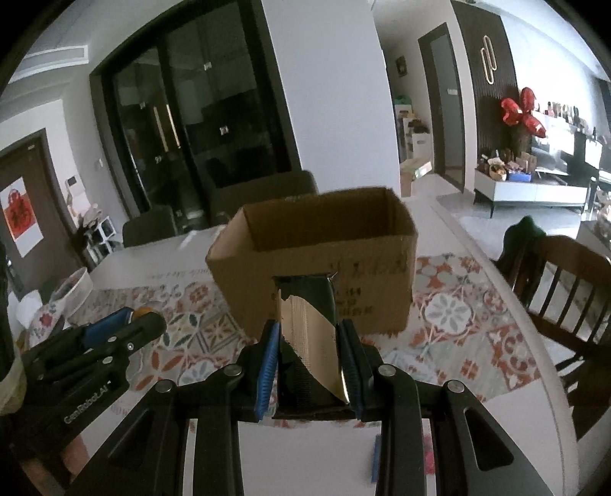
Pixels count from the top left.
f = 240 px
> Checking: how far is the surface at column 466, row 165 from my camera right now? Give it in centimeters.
about 200 centimeters
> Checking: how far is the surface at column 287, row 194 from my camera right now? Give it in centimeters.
about 70 centimeters
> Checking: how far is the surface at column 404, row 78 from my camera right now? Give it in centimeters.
about 271 centimeters
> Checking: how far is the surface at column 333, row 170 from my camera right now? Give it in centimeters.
about 132 centimeters
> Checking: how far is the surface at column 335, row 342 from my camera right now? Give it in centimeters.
about 10 centimeters
